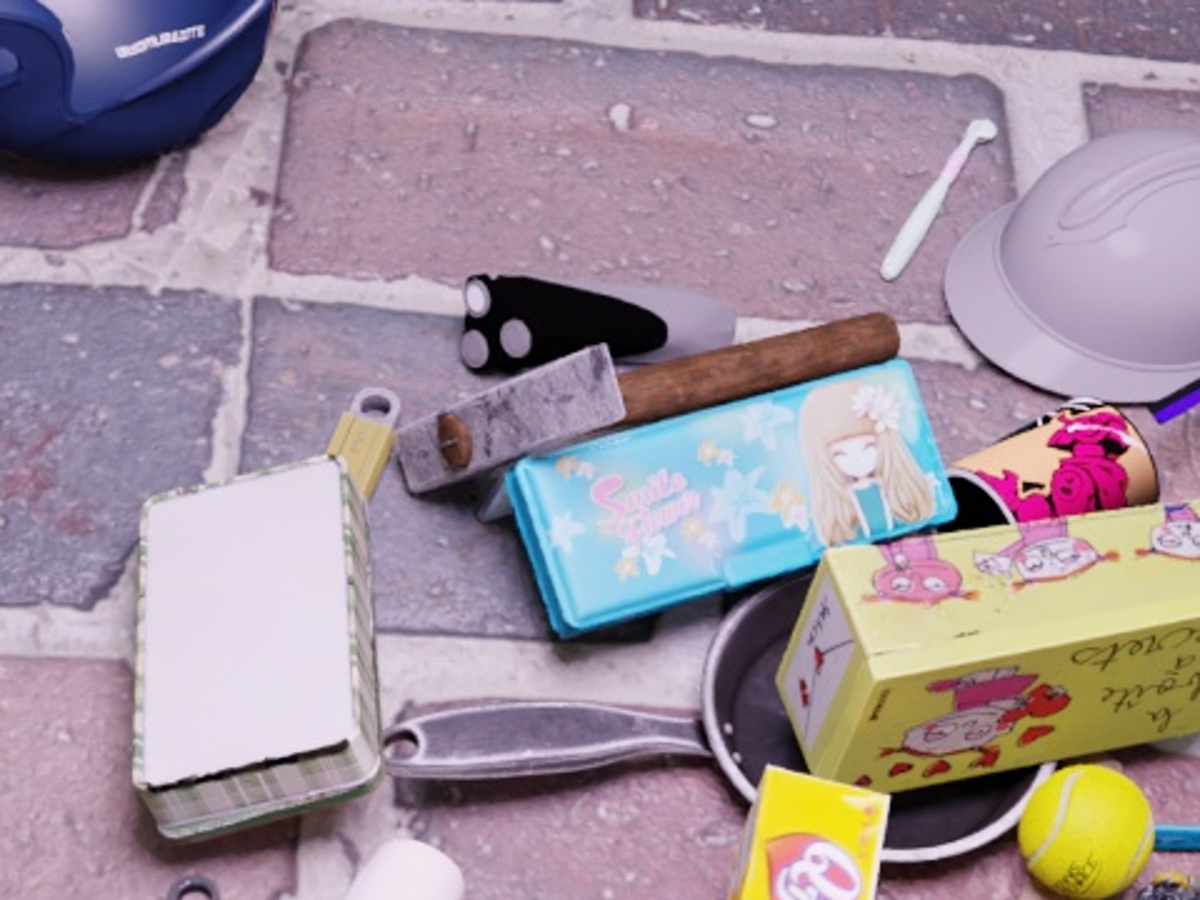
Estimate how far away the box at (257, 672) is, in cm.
113.4
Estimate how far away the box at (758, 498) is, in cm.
123.5
